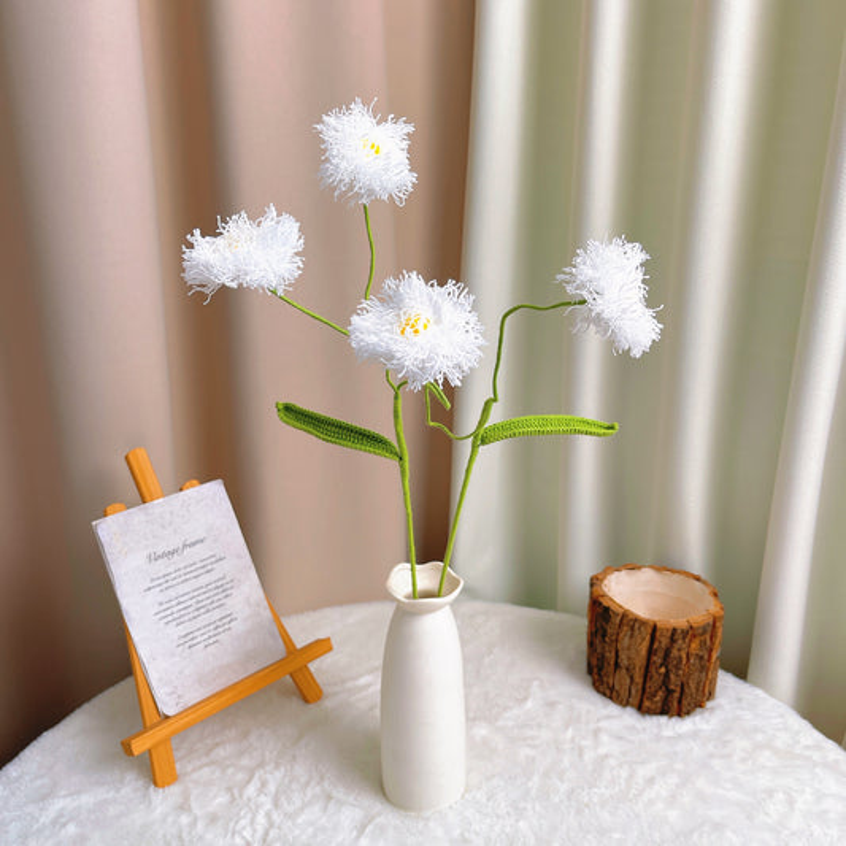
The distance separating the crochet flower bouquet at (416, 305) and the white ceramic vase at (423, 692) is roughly 27 cm.
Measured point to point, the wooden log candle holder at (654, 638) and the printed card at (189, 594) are 37 cm apart.
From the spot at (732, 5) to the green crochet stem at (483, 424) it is 41 cm.
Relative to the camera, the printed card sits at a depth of 93 cm.
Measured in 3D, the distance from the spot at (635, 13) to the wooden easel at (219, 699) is 66 cm.
